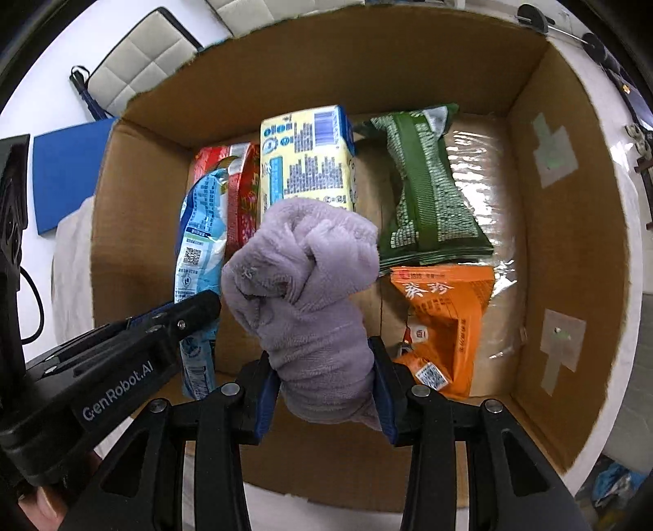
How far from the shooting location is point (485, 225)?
0.173 m

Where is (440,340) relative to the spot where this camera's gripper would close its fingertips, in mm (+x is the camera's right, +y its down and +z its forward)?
(76, 5, 22)

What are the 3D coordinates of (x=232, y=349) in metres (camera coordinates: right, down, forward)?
(-0.094, 0.073, 0.234)

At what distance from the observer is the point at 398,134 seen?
142mm

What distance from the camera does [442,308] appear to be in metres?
0.146

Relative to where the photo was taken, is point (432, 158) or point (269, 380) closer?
point (269, 380)

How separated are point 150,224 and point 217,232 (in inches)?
4.11

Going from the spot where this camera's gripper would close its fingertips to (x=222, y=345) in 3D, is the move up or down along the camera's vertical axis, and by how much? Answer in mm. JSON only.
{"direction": "down", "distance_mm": 34}

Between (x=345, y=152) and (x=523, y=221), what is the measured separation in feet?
0.526

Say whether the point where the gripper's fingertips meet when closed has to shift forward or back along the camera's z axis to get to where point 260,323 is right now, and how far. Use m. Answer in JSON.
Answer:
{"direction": "back", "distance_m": 0.044}

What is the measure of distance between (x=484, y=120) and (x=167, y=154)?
0.992 feet

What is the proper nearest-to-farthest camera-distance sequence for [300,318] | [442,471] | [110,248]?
1. [442,471]
2. [300,318]
3. [110,248]

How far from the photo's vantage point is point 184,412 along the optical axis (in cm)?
6.5

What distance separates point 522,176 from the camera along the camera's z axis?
15.3 centimetres

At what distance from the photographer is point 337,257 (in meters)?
0.078

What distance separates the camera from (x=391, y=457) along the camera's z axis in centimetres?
12.4

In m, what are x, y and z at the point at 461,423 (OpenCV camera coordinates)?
(0.043, 0.046, 0.061)

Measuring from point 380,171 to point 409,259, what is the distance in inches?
3.28

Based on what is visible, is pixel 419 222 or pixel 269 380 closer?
pixel 269 380

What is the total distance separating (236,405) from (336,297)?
0.048 m

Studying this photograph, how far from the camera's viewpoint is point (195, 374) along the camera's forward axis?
116 mm

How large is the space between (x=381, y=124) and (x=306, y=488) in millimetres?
234

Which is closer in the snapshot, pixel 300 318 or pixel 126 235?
pixel 300 318

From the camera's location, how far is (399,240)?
0.524ft

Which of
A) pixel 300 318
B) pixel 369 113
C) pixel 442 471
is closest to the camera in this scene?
pixel 442 471

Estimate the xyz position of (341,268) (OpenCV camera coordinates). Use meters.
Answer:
(0.005, -0.003, 0.079)

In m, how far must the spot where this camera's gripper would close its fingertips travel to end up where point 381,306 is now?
0.082
